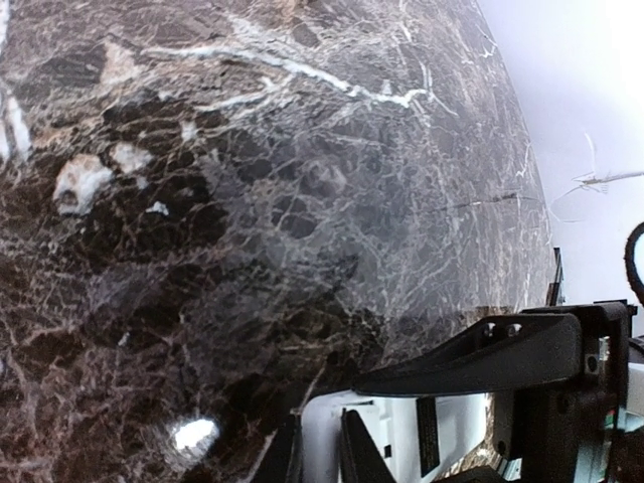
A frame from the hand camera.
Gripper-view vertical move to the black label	down
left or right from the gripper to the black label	right
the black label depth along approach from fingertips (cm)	1.7
